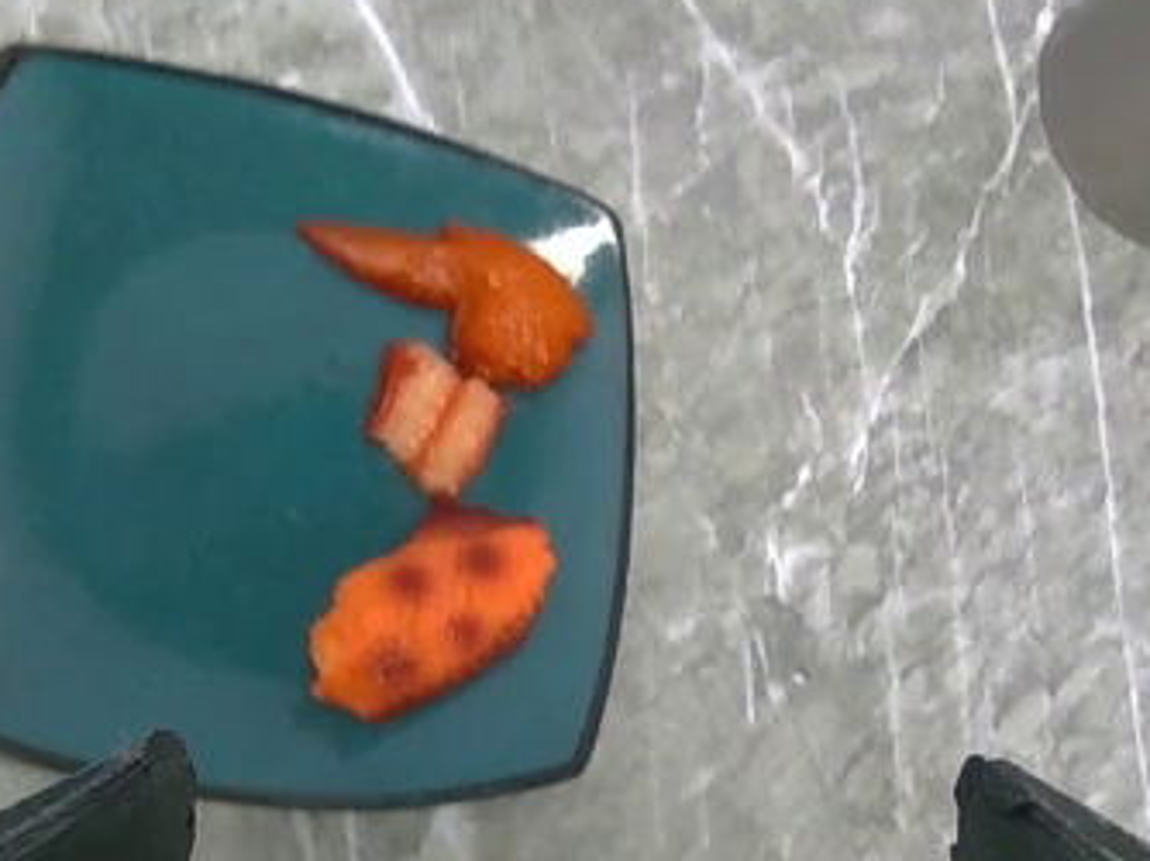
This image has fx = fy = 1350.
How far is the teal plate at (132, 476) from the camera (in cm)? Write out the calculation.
True size ≈ 18.3 cm
Opposite edges: (202, 781), (329, 104)
Apparent size = √((329 − 202)² + (781 − 104)²) = 689 px
Depth = focal length × true size / apparent size = 1350 × 18.3 / 689 = 35.9 cm
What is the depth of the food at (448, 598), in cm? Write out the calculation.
True size ≈ 7.5 cm
Opposite edges: (317, 696), (541, 530)
Apparent size = √((541 − 317)² + (696 − 530)²) = 279 px
Depth = focal length × true size / apparent size = 1350 × 7.5 / 279 = 36.3 cm
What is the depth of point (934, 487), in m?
0.456
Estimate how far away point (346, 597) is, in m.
0.339
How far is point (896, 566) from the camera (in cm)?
44.4
